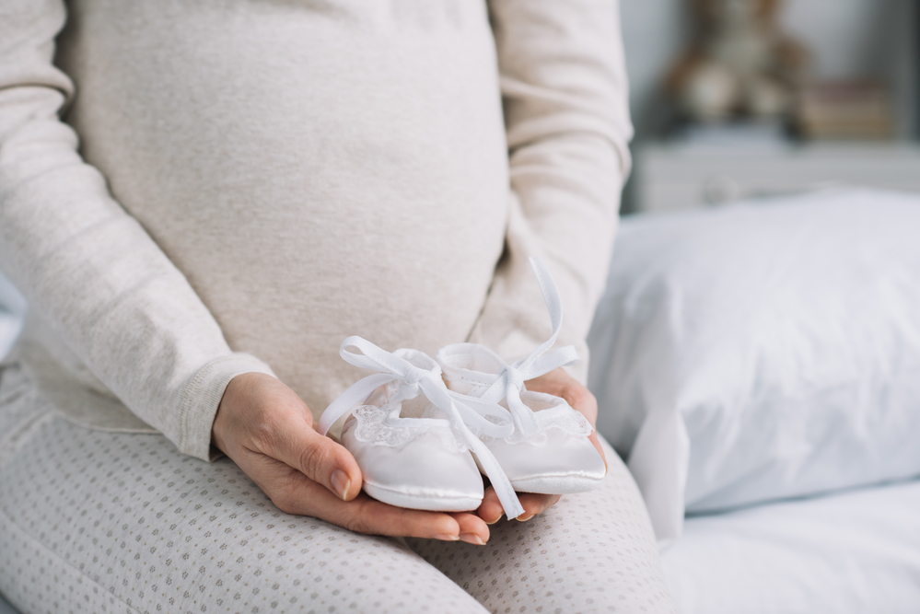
So how far away from us is the satin bow at (438, 395) in this picture? Report lengths in centimetres.
About 54.0 cm
What is the direct line distance between the sweater cuff at (209, 400) and the satin bow at (438, 395)? Report lengths in centimetres.
About 13.4 cm
What's the z-distance of the pair of baby shoes from the camera? Report lengths in centimetres.
About 54.5 cm
What's the camera's distance to the surface at (112, 465)? Report lengths in centimetres.
About 61.0 cm
The surface at (706, 296) further away than the sweater cuff at (209, 400)? Answer yes or no.
Yes
how far is it the surface at (112, 465) to the pair of baby shoes at (465, 423)
Report lengths in centimetres.
About 22.6 cm
Please give distance of the surface at (706, 296) from the surface at (899, 335). Report lengths in centimetres.
About 14.3 cm
In this picture, how far from the camera is the surface at (899, 335)? Report lengths in centimetres.
About 74.8 cm
